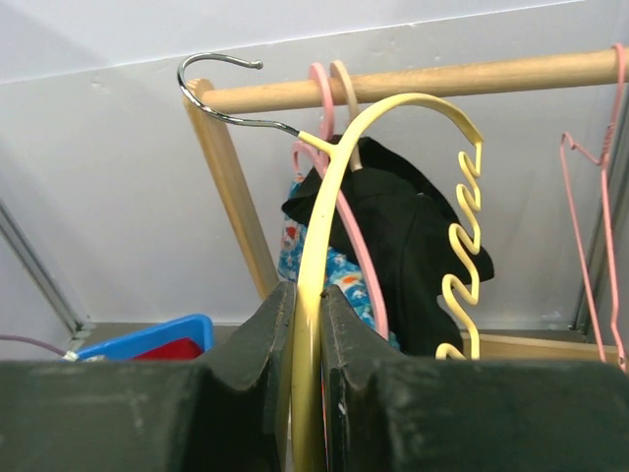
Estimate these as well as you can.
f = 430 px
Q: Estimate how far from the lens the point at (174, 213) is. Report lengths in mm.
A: 860 mm from the camera.
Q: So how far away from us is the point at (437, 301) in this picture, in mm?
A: 374 mm, roughly.
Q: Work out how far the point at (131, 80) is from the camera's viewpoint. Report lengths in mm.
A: 716 mm from the camera.
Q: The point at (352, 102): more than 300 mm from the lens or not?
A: Yes
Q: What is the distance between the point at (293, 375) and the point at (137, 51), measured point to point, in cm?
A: About 72.2 cm, straight-line.
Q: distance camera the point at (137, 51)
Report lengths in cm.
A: I'd estimate 68.8 cm.
